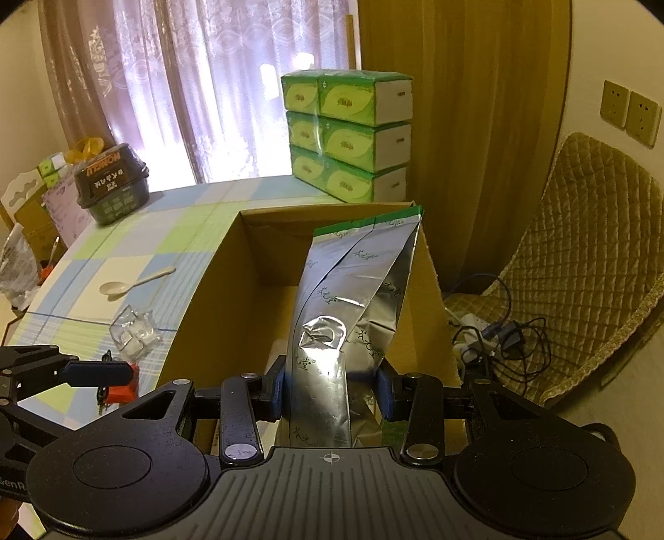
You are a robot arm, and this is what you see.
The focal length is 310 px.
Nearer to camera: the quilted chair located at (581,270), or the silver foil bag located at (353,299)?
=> The silver foil bag is closest.
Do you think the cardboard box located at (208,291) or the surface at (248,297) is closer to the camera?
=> The closer one is the cardboard box located at (208,291).
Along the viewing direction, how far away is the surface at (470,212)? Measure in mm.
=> About 762 mm from the camera.
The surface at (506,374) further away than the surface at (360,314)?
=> Yes
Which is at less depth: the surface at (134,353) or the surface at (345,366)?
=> the surface at (345,366)
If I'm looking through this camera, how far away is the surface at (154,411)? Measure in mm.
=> About 71 mm.
